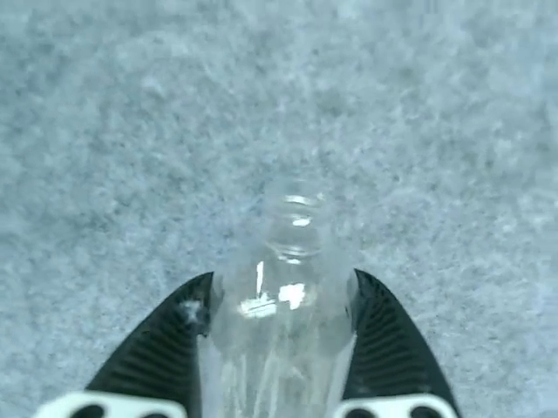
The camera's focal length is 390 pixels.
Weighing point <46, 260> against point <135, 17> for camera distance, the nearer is point <135, 17>.
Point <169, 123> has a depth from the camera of 0.109 metres.
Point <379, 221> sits 0.119 metres from the camera.
